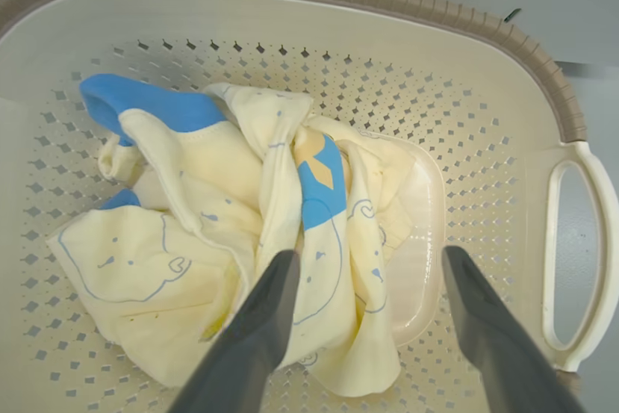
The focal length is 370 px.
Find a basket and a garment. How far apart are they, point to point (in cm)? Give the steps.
Basket: at (28, 395), depth ≈ 15.5 cm
Garment: at (260, 187), depth ≈ 18.6 cm
Gap in the image plane ≈ 13.4 cm
Depth gap = 18.6 − 15.5 = 3.1 cm
Total distance = √(gap in the image plane² + depth gap²) = √(13.4² + 3.1²) = 13.8 cm
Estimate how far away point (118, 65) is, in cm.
17.4
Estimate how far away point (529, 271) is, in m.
0.20
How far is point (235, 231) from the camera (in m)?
0.18
